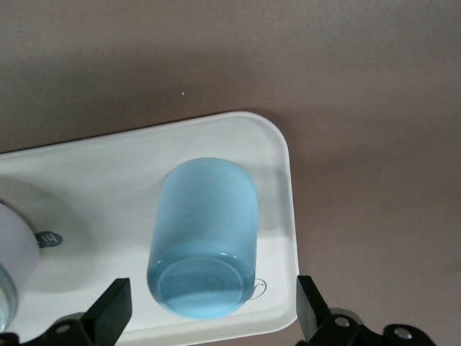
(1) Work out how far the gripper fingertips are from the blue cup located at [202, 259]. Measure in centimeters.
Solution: 3.8 cm
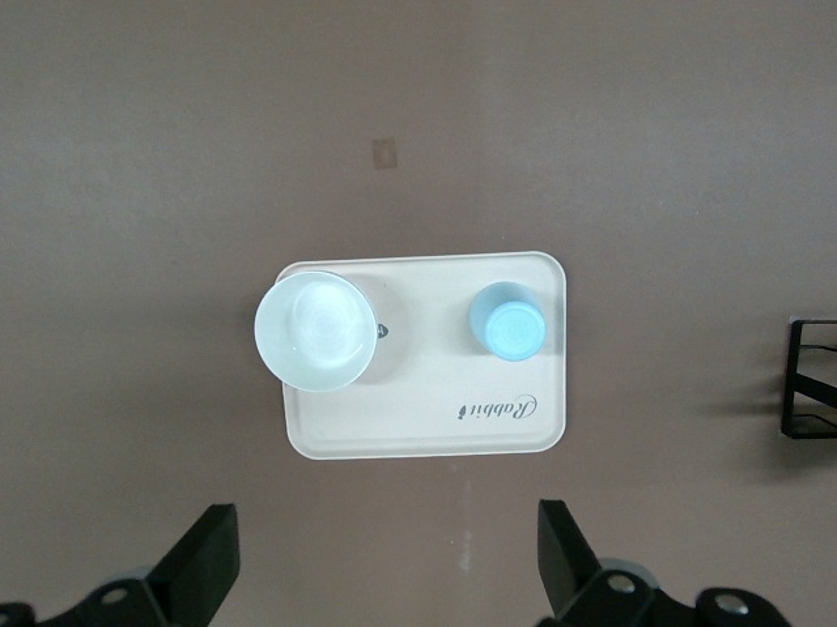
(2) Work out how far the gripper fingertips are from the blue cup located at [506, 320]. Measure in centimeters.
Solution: 30.8 cm
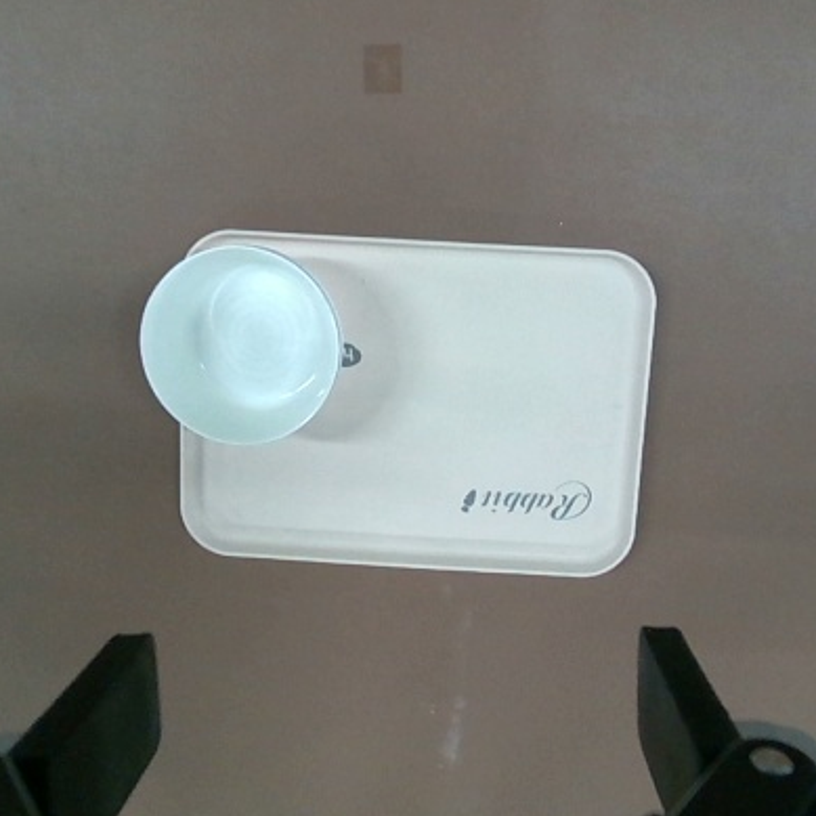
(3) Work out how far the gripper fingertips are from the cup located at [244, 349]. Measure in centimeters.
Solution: 38.4 cm
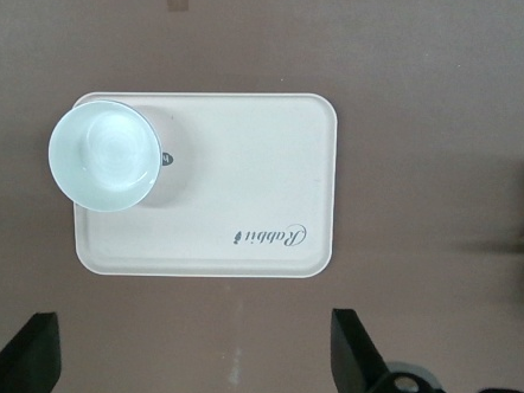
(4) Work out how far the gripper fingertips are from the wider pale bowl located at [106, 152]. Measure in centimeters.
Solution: 38.7 cm
